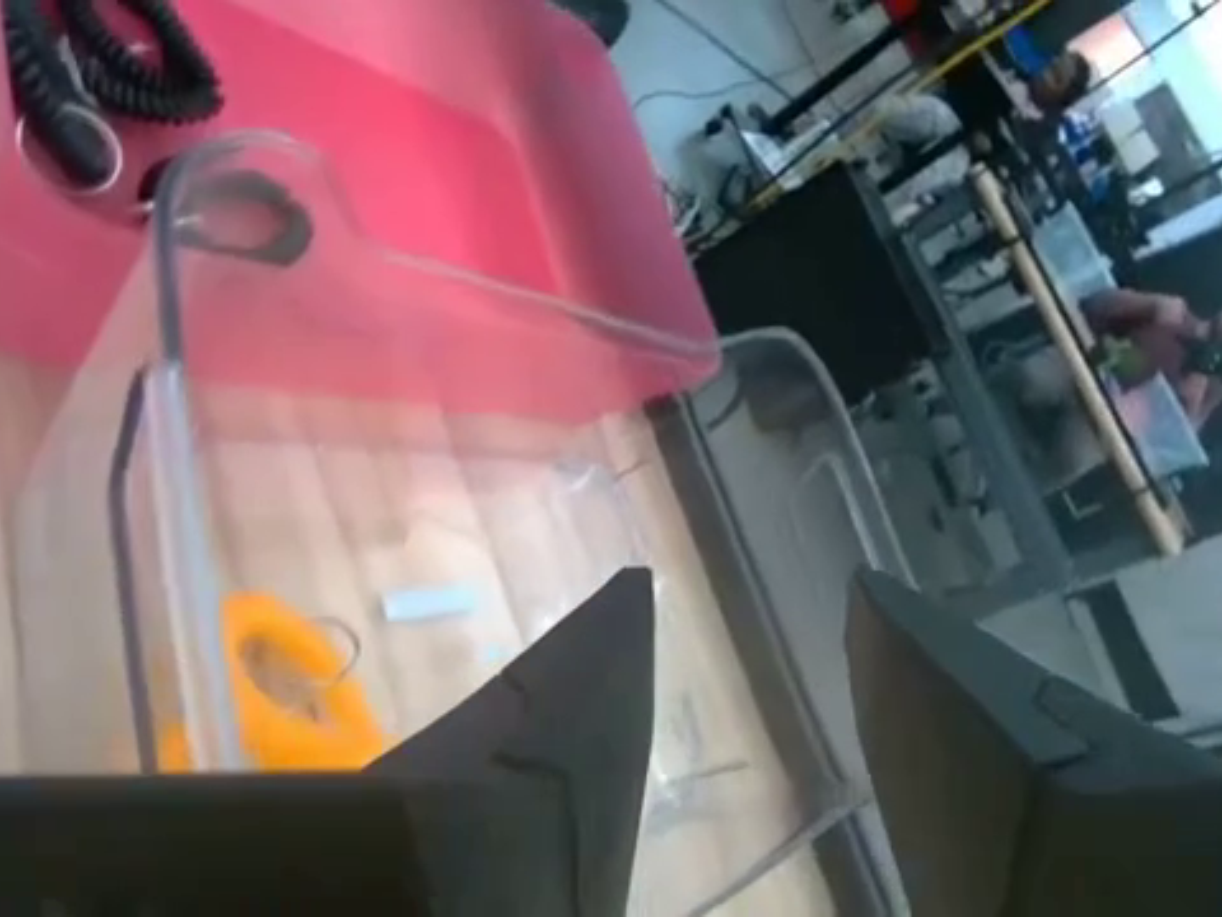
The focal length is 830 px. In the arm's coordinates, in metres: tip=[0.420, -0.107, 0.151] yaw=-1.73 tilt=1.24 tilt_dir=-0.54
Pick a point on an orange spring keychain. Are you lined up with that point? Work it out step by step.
Orange spring keychain: pixel (294, 739)
Going straight down, the gripper lands at: (207, 845)
Gap right in the picture ≈ -0.002 m
Gap up in the picture ≈ 0.017 m
Picture right, in the arm's axes = (cos(yaw), sin(yaw)) = (cos(-1.73), sin(-1.73)) = (-0.159, -0.987)
Picture up, in the arm's axes = (-sin(yaw), cos(yaw)) = (0.987, -0.159)
Move = gap right * picture right + gap up * picture up = -0.002 * (-0.159, -0.987) + 0.017 * (0.987, -0.159) = (0.017, -0.001) m
Target = tip + move = (0.420, -0.107) + (0.017, -0.001) = (0.437, -0.108) m
Distance to move = sqrt(0.017^2 + (-0.001)^2) = 0.017 m
Lined up (within 0.02 m)? 0.017 < 0.02, so yes
